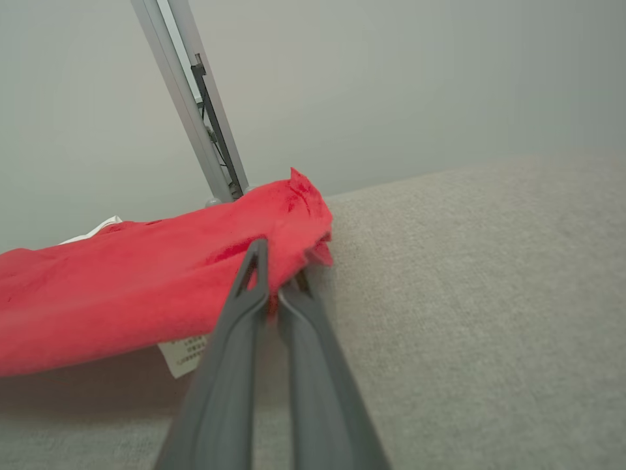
Point (x=504, y=423) appears at a camera distance of 12.7 centimetres.
Point (x=249, y=68) has a depth from the camera of 53.5 centimetres.
Seen from the camera, point (x=25, y=151) lies at a depth of 53.4 centimetres.
The z-distance from the camera to point (x=495, y=387) is 13.9 centimetres.
Of point (x=140, y=19) and point (x=562, y=402), the one with the larger depth is point (x=140, y=19).
